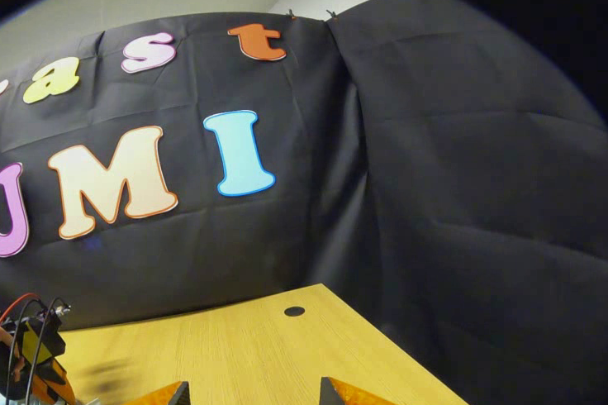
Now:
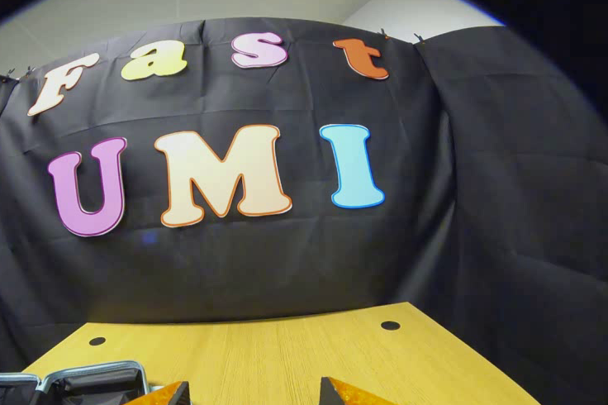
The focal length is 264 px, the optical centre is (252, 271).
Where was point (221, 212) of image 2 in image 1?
[110, 219]
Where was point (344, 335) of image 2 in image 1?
[243, 325]
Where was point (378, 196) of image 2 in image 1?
[268, 179]
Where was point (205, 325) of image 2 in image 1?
[117, 327]
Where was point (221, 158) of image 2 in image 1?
[106, 166]
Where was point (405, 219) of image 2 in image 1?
[304, 199]
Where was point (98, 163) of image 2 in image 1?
[3, 188]
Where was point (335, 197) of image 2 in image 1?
[221, 187]
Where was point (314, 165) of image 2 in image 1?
[198, 158]
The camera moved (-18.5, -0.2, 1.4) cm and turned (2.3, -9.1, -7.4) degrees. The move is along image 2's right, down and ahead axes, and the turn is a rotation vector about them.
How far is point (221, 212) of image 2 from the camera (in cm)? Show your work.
Same point in image 1: (110, 219)
Lens distortion: too large to triangulate
Estimated depth ≈ 71.7 cm
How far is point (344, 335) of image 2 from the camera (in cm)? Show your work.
Same point in image 1: (243, 325)
Lens distortion: too large to triangulate
Estimated depth ≈ 65.5 cm
